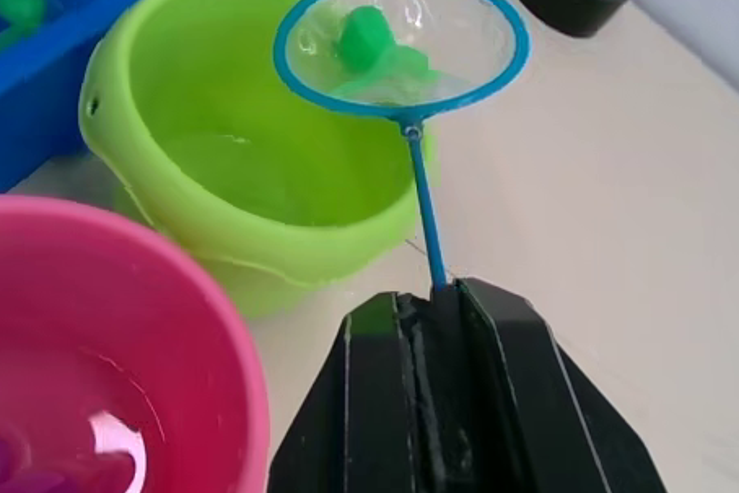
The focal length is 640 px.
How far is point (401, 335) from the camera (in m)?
0.075
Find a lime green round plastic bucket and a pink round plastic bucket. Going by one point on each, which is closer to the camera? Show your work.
Lime green round plastic bucket: at (253, 152), depth ≈ 28.0 cm
Pink round plastic bucket: at (48, 414), depth ≈ 20.1 cm
Compare the depths: 20.1 < 28.0
Closer to the camera: pink round plastic bucket
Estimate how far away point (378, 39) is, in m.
0.193
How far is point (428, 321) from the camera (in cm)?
8.3
